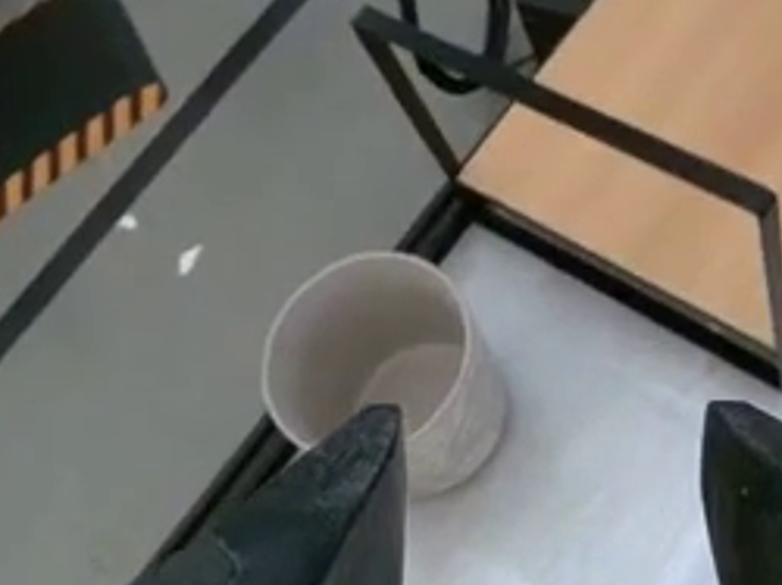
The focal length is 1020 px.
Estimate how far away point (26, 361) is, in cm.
176.5
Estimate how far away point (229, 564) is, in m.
0.068
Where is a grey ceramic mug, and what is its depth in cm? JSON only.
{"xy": [376, 364], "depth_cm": 54.4}
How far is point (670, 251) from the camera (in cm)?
49.3
